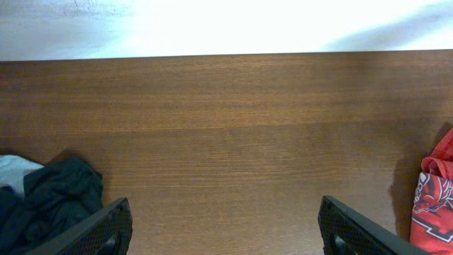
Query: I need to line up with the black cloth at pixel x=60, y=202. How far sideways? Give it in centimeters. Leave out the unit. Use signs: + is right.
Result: -26
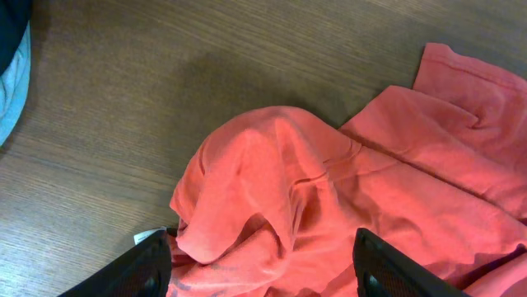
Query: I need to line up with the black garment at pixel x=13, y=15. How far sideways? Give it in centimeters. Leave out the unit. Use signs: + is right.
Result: -22
